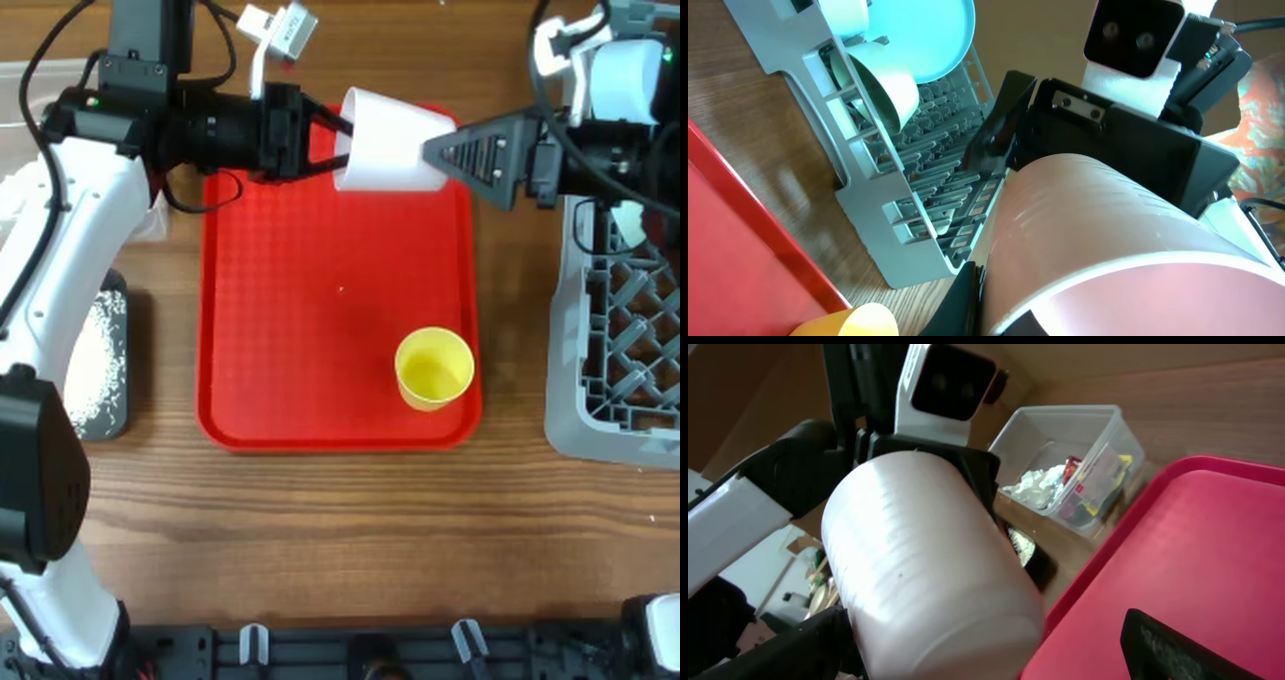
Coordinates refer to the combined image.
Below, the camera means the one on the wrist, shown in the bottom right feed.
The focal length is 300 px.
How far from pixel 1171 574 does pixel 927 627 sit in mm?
348

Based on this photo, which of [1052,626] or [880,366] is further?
[1052,626]

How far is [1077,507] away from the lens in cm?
42.7

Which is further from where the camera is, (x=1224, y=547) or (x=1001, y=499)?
(x=1001, y=499)

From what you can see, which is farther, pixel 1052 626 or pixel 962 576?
pixel 1052 626

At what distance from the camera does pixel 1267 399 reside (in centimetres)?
35.6

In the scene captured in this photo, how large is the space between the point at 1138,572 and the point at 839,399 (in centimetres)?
36.9

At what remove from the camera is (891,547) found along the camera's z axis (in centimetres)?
9.5

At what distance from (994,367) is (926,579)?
139 mm

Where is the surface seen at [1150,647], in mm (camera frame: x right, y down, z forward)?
(44, 36, 78)

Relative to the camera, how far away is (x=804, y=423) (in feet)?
0.806

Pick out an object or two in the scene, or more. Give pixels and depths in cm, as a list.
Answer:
- cup (921, 559): 9.1 cm

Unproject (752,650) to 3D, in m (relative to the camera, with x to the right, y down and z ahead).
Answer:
(-0.048, 0.029, 0.063)

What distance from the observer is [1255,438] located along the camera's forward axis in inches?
13.56

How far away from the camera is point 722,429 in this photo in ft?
2.588

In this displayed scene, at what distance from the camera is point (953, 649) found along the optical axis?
0.265ft

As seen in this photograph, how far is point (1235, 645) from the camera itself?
268mm

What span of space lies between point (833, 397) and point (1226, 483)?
41.1cm
